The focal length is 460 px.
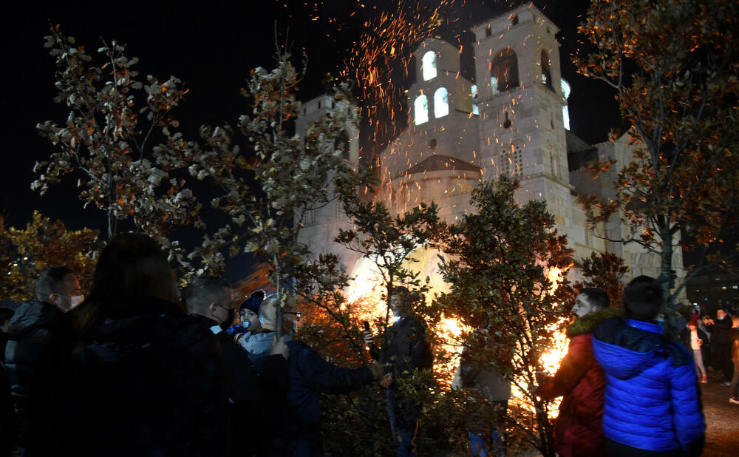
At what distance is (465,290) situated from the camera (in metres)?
4.86

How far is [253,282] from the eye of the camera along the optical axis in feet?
112

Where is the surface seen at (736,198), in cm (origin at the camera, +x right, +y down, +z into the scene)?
(460, -38, 582)

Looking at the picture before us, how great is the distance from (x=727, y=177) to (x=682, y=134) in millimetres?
764

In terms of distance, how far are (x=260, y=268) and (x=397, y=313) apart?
23616 millimetres

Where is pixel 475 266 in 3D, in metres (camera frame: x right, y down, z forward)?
(1.16, 0.42, 5.09)

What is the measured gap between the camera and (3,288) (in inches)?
446

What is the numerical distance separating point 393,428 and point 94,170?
484 cm

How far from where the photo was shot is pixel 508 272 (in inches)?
186

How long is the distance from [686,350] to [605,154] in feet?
120

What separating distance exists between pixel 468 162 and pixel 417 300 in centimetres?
3099

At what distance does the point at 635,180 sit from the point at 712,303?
225ft

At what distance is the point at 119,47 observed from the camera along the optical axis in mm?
6156

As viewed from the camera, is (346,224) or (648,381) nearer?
(648,381)

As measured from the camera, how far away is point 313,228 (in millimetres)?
41969

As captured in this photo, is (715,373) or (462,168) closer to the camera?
(715,373)

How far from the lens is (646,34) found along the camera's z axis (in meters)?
6.08

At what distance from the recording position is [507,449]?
192 inches

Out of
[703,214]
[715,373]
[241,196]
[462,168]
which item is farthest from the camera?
[462,168]

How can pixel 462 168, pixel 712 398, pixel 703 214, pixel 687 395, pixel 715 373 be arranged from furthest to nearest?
pixel 462 168, pixel 715 373, pixel 712 398, pixel 703 214, pixel 687 395

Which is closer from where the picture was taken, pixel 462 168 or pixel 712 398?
pixel 712 398

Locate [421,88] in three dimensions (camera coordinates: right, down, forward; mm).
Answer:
(4470, -12016, 39844)

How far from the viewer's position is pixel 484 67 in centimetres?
3120
